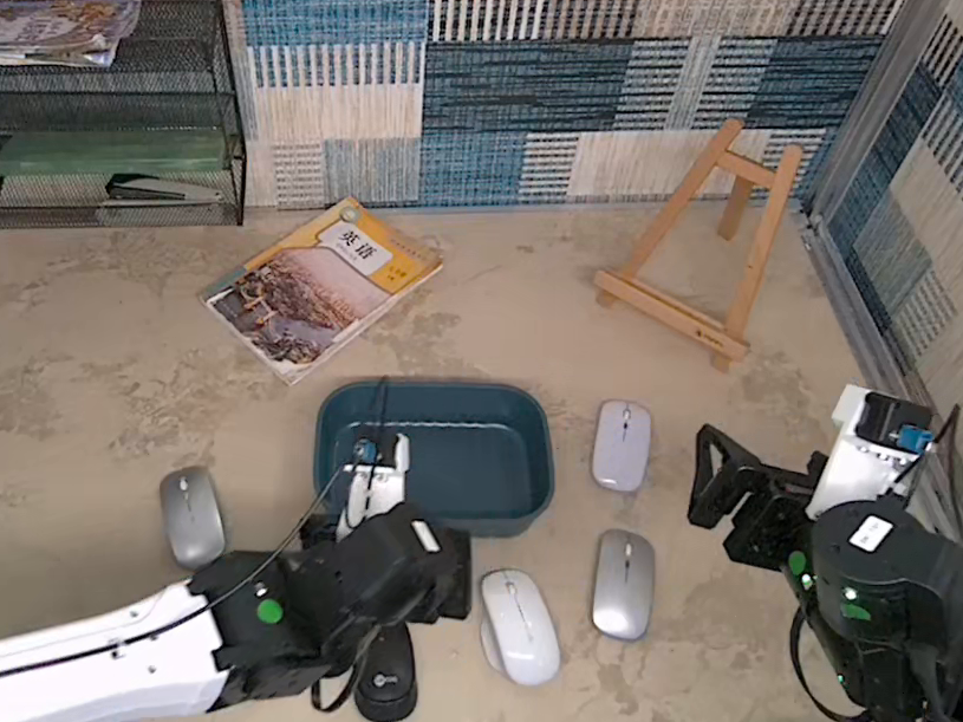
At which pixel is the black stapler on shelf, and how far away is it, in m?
(123, 187), 1.108 m
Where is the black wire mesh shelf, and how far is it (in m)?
(149, 137), 1.138 m
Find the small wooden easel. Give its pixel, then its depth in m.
(650, 304), 1.065 m
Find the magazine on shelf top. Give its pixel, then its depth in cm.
(79, 31), 88.7 cm
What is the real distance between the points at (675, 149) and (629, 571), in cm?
57.8
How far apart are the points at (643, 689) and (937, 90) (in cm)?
73.9
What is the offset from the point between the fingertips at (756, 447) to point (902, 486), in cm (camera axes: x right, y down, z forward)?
3.0, 0.2, -13.5
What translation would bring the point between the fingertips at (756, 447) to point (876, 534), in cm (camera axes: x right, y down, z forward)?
-2.3, 1.5, -19.9
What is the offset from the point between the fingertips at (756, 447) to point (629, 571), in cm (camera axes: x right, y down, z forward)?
-3.8, 15.5, 19.9
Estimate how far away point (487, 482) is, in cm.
97.0
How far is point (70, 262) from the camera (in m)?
1.182
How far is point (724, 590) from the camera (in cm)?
89.7
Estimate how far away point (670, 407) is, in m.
1.028
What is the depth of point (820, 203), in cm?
123.6
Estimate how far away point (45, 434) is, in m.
1.025
